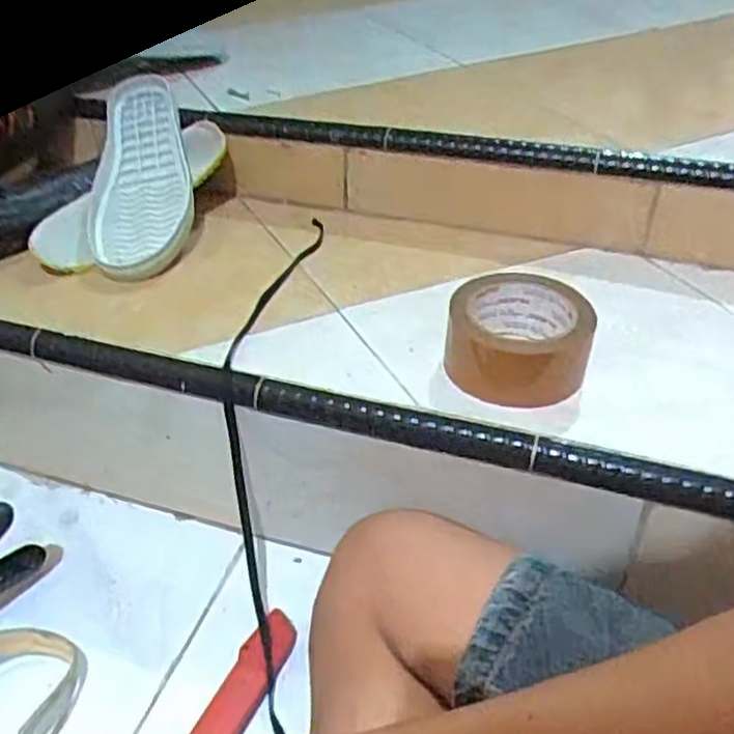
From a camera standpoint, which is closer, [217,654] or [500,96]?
[217,654]

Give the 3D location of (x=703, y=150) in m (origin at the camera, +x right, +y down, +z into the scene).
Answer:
(0.302, -0.194, 0.660)

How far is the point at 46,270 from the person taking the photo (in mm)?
648

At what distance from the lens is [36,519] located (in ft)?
2.095

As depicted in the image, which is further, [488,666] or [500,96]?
[500,96]

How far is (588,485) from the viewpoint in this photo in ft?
1.592

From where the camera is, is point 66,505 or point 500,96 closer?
point 66,505

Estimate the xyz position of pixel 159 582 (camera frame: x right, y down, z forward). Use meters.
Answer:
(-0.166, 0.172, 0.589)

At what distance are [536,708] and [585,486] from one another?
0.177 metres

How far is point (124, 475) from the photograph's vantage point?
0.633m

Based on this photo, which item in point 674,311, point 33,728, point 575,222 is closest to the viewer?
point 33,728

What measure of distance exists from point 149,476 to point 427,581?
27.7cm

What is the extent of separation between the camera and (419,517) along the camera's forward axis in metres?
0.494

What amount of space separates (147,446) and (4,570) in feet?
0.468

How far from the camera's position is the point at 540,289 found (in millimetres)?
559

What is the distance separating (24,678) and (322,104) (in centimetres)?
59.3

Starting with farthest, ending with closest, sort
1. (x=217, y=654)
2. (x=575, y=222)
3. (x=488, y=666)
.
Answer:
(x=575, y=222) > (x=217, y=654) > (x=488, y=666)

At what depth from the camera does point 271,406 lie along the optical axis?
0.539m

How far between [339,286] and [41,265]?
10.33 inches

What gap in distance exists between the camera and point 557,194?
68.5 cm

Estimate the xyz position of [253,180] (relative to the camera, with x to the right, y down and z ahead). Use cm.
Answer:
(-11.4, -18.8, 74.2)

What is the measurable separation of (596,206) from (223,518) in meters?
0.440

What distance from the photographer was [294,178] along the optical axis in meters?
0.734
